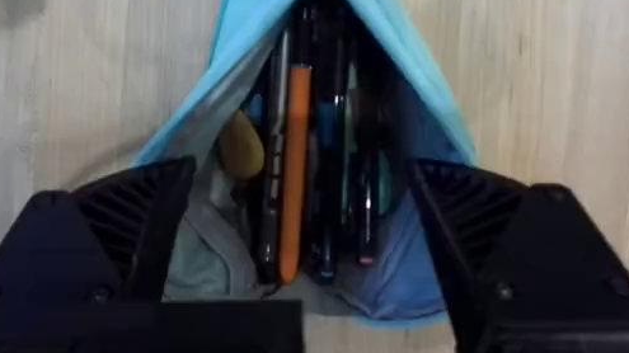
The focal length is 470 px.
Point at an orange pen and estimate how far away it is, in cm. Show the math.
Location: (294, 165)
Endpoints: (287, 282), (300, 67)
Apparent span = sqrt((300 - 287)**2 + (282 - 67)**2) = 215 px
True span ~ 11.1 cm
Distance from the camera = focal length * true span / apparent span = 470 * 11.1 / 215 = 24.3 cm
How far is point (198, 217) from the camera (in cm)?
22.9
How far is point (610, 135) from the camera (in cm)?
29.5
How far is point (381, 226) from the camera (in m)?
0.242
